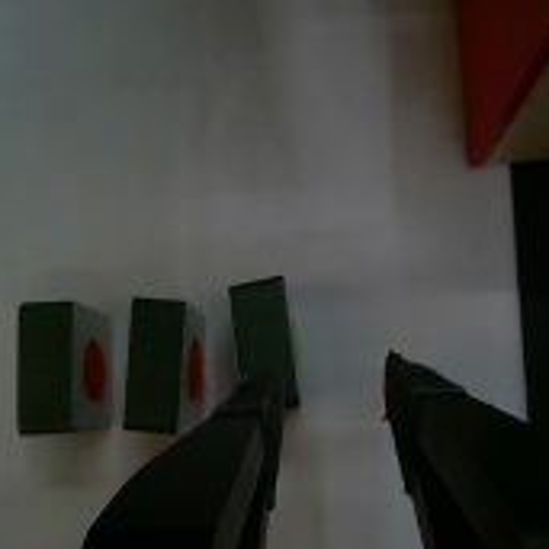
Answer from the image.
1. camera-to-white board at 219,142 minus camera-to-point at 390,364?
10.5 centimeters
2. How far back from the lens is the point at 191,126?
24.1 centimeters
3. I'd like the distance from the camera to the point at 322,489.
21.2 centimeters
4. Estimate the distance from the camera to the point at 415,280.
22.3 centimeters
5. From the camera, how far is the point at 46,136?
24.6 centimeters
6. Give me the range from the camera to the point at 377,123.
23.6 centimeters
7. Estimate depth: the point at 313,380.
21.9 centimeters
